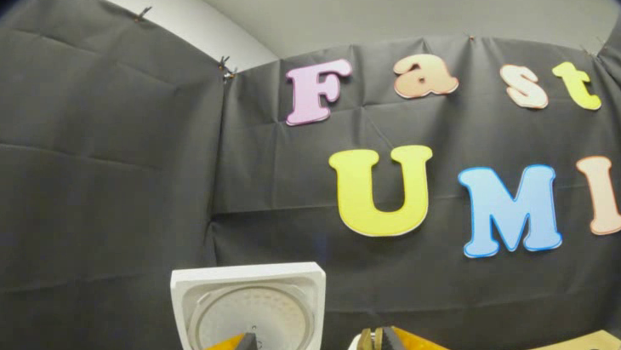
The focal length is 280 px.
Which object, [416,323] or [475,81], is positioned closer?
[416,323]

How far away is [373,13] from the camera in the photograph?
2234 millimetres

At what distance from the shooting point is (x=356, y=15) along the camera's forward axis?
2.32m

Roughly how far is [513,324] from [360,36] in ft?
10.15

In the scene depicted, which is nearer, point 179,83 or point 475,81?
point 475,81

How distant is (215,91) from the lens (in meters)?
1.33

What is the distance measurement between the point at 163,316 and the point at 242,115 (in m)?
1.05

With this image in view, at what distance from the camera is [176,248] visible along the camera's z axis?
908 mm

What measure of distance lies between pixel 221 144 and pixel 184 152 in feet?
0.77

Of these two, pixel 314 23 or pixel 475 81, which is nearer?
pixel 475 81

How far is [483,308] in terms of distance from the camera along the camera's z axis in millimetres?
624

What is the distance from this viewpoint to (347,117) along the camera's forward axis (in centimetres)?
102.3

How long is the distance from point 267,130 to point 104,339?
1.11m

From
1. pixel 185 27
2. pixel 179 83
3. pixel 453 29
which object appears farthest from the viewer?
pixel 453 29

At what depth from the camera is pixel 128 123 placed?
0.81 metres

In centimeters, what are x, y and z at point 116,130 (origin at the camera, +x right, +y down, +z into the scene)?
(-66.5, -20.3, 75.8)

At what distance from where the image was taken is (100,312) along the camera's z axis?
0.54 meters

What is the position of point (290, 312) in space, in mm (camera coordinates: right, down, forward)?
(-36, 265, 411)

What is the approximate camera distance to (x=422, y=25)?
2244mm

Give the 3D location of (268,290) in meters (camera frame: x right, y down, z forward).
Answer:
(-0.068, 0.206, 0.390)

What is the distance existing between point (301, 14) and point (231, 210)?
250.2 centimetres

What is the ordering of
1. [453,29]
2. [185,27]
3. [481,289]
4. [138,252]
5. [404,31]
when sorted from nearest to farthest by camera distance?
[481,289] → [138,252] → [185,27] → [453,29] → [404,31]

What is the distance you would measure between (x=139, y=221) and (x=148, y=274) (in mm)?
209
